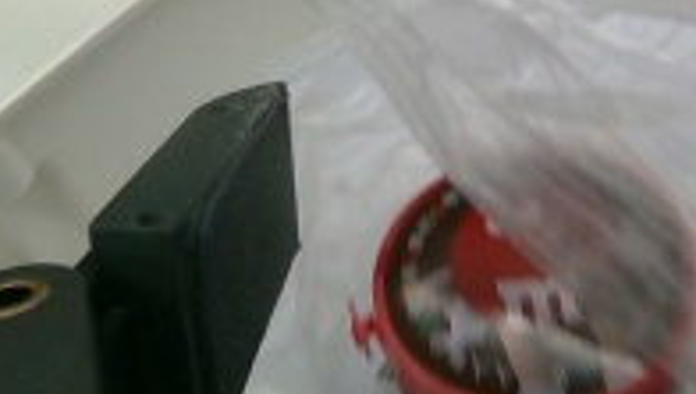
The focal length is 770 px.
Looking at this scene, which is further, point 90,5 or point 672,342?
point 90,5

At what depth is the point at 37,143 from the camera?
0.227m

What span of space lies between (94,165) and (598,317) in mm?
167

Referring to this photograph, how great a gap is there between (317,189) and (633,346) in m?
0.155

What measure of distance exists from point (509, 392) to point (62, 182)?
0.158 metres

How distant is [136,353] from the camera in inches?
3.03

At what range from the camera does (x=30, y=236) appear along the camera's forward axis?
251 mm

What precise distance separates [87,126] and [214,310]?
17.7 centimetres

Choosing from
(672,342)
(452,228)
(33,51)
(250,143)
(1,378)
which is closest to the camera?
(1,378)

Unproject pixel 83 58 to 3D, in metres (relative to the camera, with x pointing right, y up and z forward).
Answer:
(-0.072, 0.039, 0.228)

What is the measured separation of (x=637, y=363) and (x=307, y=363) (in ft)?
0.376

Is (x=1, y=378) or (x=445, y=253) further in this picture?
(x=445, y=253)

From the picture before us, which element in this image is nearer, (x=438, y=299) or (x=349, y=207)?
(x=438, y=299)

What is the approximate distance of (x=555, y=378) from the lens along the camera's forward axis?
134 mm

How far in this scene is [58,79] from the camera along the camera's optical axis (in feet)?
0.736

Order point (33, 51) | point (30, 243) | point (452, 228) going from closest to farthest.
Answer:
point (452, 228)
point (30, 243)
point (33, 51)

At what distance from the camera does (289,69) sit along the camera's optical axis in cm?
31.4

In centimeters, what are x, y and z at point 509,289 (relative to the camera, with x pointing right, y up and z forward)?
(3.1, -1.8, 14.7)

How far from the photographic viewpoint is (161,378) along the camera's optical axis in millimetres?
78

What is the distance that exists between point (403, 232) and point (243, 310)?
3.11 inches

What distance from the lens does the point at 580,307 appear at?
0.141m

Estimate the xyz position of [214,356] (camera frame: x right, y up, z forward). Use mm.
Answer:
(-12, -15, 79)

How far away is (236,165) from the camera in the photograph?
8.4cm
